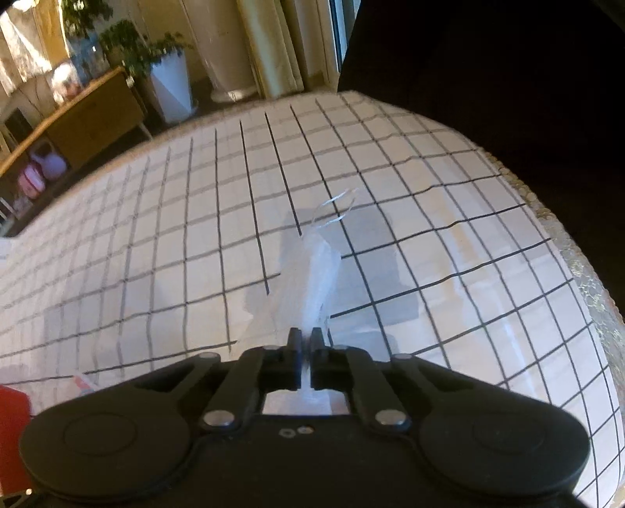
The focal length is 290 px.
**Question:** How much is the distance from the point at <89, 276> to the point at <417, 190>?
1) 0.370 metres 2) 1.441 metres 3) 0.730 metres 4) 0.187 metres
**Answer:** 1

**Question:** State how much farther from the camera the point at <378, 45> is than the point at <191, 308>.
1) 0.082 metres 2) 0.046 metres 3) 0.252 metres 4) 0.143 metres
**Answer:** 4

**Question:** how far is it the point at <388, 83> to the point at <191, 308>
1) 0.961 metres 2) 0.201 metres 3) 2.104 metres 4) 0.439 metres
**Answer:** 4

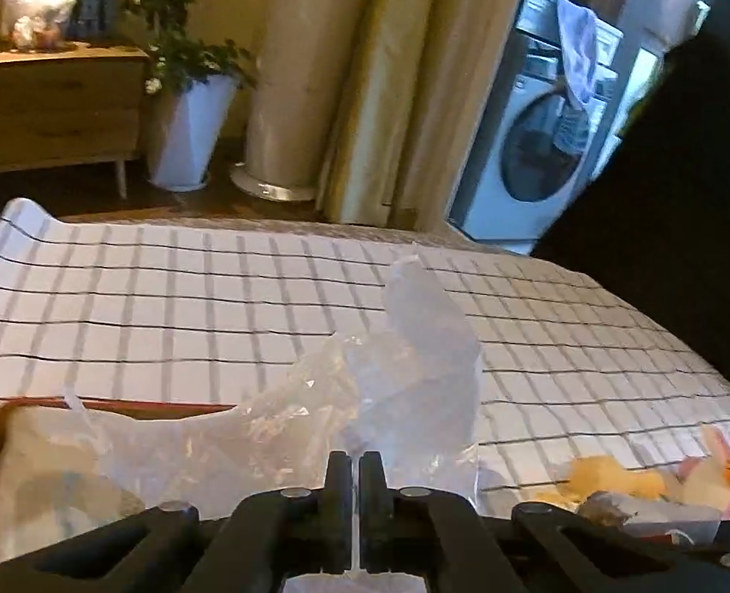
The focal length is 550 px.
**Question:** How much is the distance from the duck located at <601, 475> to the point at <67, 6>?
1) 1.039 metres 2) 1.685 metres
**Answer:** 2

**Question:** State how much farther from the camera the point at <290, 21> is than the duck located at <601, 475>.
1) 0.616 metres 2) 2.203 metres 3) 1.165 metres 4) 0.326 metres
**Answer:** 3

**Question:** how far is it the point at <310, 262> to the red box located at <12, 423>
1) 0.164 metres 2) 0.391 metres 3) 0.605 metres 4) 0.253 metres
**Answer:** 2

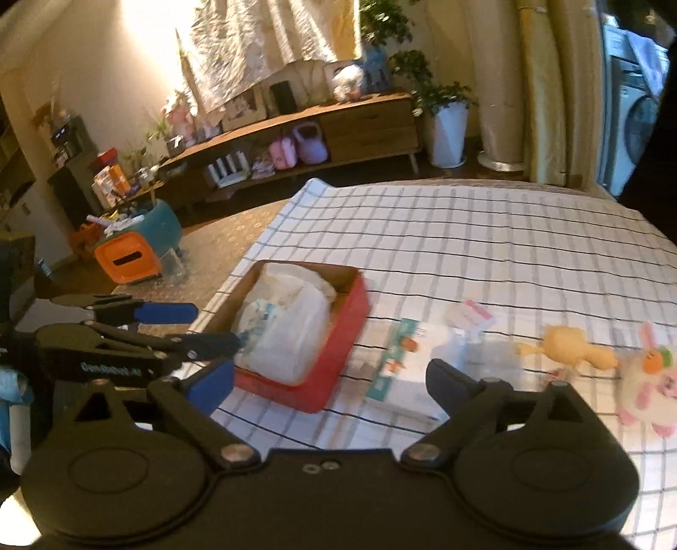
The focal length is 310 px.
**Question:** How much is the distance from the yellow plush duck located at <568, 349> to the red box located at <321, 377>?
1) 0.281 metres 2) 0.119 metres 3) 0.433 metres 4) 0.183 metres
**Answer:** 1

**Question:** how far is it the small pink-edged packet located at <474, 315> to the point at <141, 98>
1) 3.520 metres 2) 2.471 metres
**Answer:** 2

